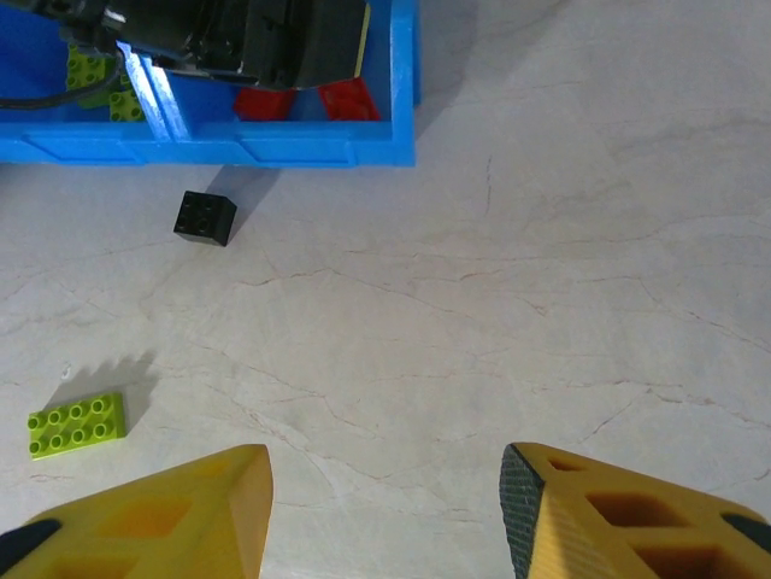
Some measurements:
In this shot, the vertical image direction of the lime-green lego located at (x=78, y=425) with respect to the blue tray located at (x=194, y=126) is down.
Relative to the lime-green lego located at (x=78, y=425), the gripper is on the right.
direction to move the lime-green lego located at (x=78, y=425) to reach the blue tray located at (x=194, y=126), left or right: right
